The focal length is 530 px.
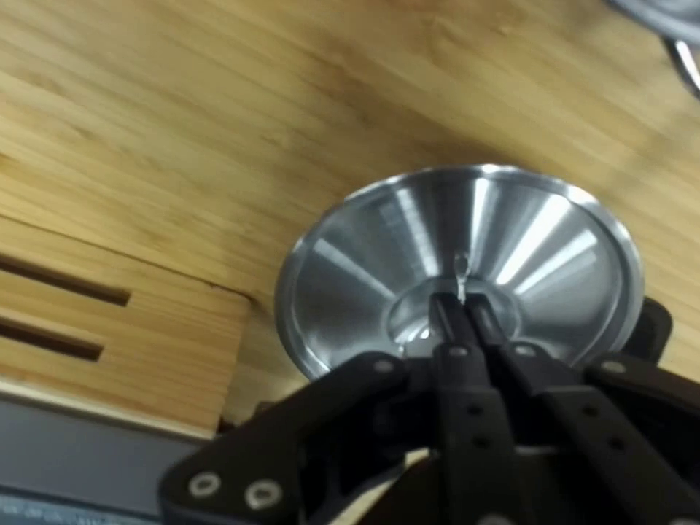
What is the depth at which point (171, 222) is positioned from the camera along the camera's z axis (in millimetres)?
204

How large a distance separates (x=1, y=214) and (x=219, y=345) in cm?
9.7

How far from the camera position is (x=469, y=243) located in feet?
0.533

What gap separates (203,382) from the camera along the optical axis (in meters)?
0.190

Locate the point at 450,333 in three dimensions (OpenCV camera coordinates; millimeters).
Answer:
(27, 19, 141)

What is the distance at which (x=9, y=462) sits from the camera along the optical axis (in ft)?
0.497

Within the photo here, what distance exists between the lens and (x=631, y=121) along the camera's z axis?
161 mm

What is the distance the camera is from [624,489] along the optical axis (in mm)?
75

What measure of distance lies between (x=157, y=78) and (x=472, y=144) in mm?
100

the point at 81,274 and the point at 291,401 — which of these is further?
the point at 81,274

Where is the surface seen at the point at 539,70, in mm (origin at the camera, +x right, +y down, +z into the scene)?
(55, -56, 153)

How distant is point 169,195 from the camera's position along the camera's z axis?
196 mm

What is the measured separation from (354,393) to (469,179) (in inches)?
3.02

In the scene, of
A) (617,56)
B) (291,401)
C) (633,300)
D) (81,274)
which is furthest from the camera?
(81,274)

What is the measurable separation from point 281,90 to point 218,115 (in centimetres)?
2.3

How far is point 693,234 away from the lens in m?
0.187

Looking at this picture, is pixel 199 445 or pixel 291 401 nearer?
pixel 291 401

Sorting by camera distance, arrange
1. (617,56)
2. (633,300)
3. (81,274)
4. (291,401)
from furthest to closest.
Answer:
(81,274) → (633,300) → (617,56) → (291,401)

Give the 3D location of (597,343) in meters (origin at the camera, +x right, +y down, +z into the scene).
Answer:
(0.083, 0.027, 0.177)

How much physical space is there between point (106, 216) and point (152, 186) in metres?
0.026

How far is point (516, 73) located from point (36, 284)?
177mm

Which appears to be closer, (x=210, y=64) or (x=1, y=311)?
(x=210, y=64)

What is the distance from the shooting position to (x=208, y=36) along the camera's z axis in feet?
0.512
